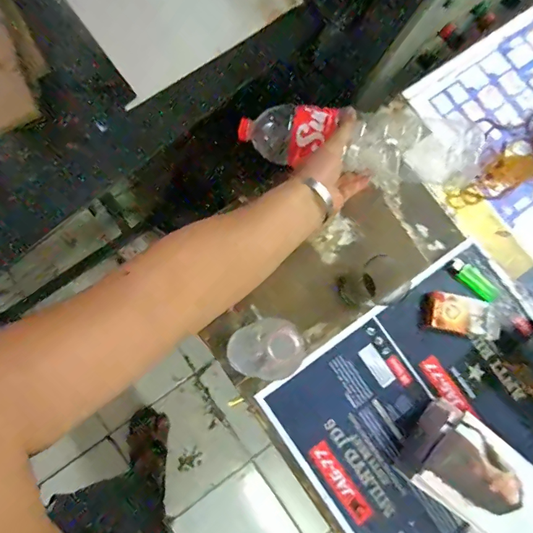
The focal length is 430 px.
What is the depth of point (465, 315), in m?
0.610
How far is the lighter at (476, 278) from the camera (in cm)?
65.2
